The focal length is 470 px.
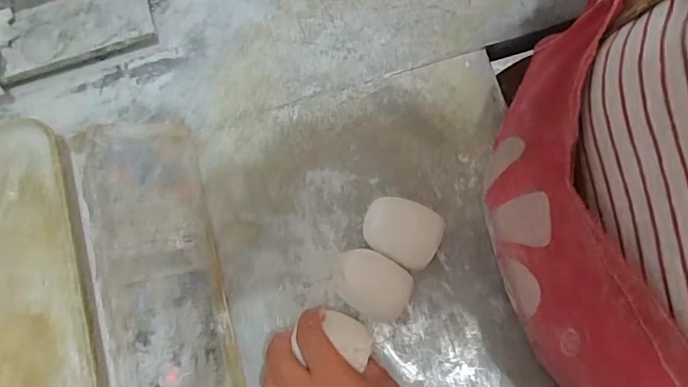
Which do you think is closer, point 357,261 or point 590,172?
point 590,172

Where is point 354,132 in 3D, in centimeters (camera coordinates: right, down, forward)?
(1.1, -5.9, 45.3)

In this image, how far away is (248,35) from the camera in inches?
18.97

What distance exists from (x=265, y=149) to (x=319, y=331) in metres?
0.185

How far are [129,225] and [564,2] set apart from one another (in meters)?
0.453

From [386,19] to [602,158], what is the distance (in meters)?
0.280

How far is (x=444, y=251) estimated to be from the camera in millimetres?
423

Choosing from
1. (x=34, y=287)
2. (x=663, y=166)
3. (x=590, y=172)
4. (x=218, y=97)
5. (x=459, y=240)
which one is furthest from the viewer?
(x=218, y=97)

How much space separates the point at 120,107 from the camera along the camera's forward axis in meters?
0.472

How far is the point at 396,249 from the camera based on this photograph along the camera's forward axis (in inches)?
15.50

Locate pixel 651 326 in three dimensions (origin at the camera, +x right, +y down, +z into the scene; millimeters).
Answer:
(156, 67, 238)

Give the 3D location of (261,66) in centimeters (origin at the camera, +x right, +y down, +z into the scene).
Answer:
(-8.3, -12.7, 47.1)

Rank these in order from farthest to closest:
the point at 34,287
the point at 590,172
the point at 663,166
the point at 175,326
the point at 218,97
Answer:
the point at 218,97 > the point at 175,326 > the point at 34,287 > the point at 590,172 > the point at 663,166

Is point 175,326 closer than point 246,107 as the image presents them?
Yes

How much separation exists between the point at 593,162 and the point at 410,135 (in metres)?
0.202

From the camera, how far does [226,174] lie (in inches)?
17.55

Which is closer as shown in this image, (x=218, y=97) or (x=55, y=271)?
(x=55, y=271)

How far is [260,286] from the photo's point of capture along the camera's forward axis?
16.86 inches

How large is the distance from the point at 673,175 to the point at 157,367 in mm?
364

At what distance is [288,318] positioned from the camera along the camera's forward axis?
423 mm

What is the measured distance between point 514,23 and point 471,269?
24.6cm

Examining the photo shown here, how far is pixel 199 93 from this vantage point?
1.542 feet

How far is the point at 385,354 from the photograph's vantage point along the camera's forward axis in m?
0.411
